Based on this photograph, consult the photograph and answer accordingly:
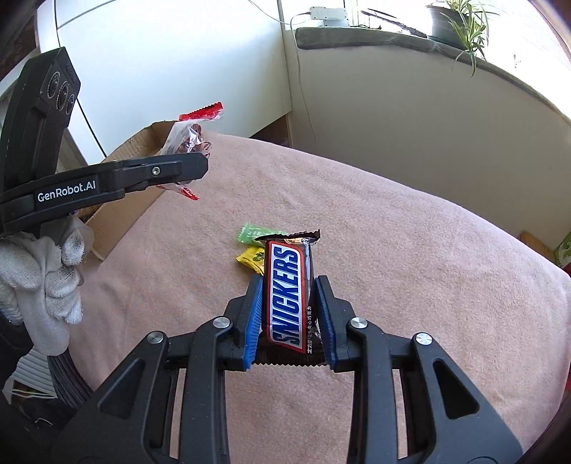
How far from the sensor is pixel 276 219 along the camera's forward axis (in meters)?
0.236

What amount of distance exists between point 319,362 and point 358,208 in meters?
0.175

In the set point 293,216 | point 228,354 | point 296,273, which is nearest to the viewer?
point 228,354

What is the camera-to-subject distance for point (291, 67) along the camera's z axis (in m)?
0.596

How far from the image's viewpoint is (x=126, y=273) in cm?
20.7

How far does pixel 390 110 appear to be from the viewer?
0.510 meters

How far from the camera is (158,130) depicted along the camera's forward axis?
0.367m

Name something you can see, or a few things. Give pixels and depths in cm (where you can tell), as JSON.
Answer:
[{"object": "cake", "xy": [189, 143], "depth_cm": 14.1}, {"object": "yellow candy", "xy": [252, 259], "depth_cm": 19.7}, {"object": "green candy", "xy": [255, 234]}, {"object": "blanket", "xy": [393, 232], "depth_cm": 20.5}]

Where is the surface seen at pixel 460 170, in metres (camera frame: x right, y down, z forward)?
(0.503, -0.160, 0.479)

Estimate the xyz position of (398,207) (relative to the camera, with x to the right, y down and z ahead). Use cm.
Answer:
(12.4, -2.0, 22.4)

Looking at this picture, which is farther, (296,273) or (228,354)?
(296,273)

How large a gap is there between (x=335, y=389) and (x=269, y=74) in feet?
2.463

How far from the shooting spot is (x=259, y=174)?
0.287m

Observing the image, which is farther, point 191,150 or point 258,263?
point 258,263

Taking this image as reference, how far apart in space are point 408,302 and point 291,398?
121 millimetres

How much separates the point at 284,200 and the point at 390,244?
12.6 centimetres

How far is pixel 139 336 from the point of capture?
0.158 metres

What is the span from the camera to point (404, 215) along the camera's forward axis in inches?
8.51
